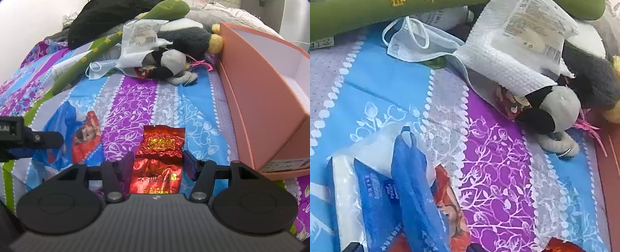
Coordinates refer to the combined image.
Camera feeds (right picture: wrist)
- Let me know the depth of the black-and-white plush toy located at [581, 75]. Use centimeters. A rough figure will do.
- It's 38 centimeters away.
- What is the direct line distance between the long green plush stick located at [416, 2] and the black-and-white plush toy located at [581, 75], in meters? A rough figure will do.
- Roughly 0.21 meters in a straight line.
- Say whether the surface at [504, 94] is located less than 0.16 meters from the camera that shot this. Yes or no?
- No.
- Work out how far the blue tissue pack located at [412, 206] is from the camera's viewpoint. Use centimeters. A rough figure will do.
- I'd say 16 centimeters.
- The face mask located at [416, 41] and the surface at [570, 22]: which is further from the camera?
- Probably the surface at [570, 22].
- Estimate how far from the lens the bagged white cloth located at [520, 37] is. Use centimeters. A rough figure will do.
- 34 centimeters.
